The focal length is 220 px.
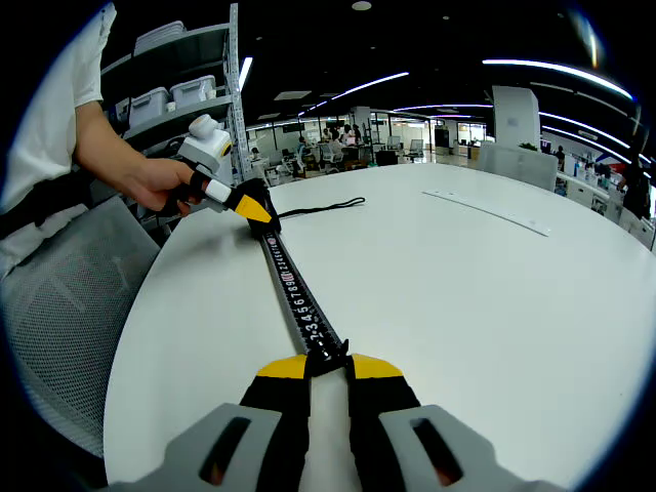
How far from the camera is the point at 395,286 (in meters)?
0.191

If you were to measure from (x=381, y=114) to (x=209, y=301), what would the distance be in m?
6.692

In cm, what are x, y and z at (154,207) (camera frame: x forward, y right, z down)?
(23.5, -26.2, -6.7)

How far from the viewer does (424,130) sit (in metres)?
5.281

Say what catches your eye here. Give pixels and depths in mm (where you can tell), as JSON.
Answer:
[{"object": "blade", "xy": [291, 291], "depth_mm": 178}, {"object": "grey chair", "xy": [73, 306]}]

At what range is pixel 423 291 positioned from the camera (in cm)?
17.8

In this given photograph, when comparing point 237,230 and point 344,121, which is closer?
point 237,230

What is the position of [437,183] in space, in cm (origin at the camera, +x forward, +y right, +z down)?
(53.8, 29.6, -19.4)

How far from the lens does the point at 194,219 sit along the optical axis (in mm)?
521

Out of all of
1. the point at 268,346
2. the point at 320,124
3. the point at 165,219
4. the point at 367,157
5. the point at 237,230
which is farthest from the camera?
the point at 320,124

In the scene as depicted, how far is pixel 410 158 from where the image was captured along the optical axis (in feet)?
16.612

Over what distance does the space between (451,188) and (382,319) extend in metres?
0.488

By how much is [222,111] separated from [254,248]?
4.214ft

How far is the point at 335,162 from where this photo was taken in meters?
4.735

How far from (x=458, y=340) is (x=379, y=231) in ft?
0.651

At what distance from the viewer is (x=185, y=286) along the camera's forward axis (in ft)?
0.742

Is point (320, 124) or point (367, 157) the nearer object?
point (367, 157)

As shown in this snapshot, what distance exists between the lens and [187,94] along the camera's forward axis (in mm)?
812
